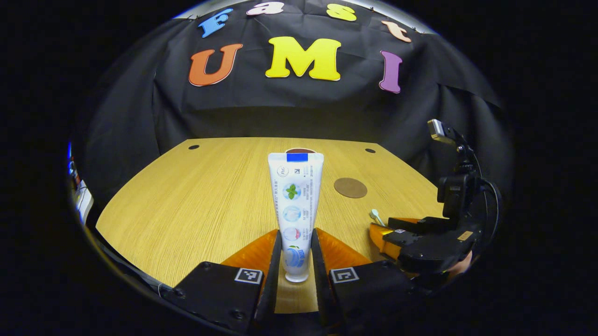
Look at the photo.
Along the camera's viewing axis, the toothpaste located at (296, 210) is 110 millimetres out.
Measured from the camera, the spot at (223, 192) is 317 millimetres away.
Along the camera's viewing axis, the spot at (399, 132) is 684 millimetres out.
